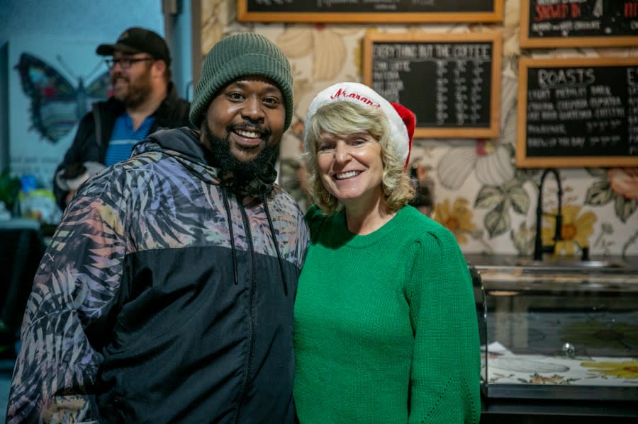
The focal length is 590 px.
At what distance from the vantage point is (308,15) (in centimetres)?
304

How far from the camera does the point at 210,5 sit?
310cm

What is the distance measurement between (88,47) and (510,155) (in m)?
4.04

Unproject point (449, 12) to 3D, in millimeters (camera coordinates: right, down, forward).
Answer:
(677, -1035, 3029)

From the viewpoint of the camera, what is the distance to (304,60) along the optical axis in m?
3.11

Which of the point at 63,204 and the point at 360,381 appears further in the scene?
the point at 63,204

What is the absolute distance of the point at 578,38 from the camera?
302 cm

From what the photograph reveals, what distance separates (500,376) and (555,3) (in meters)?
1.99

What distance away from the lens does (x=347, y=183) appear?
159cm

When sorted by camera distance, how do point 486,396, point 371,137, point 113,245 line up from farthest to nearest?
point 486,396 > point 371,137 > point 113,245

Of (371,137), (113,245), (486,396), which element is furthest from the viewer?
(486,396)

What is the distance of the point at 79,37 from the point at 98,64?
293 mm

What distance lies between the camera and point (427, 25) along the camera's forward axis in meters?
3.08

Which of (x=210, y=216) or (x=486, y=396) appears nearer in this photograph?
(x=210, y=216)

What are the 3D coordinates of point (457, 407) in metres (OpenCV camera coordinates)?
(0.34, 0.47, 1.42)

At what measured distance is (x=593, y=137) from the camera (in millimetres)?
3061

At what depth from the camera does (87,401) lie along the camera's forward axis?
130 cm

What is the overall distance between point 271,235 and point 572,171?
2148mm

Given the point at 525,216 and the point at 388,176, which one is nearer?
the point at 388,176

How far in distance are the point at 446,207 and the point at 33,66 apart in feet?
13.8

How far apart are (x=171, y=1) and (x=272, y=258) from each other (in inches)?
101

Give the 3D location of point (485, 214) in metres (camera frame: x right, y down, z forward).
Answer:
(0.89, 0.02, 3.12)

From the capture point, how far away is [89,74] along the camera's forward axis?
546 centimetres
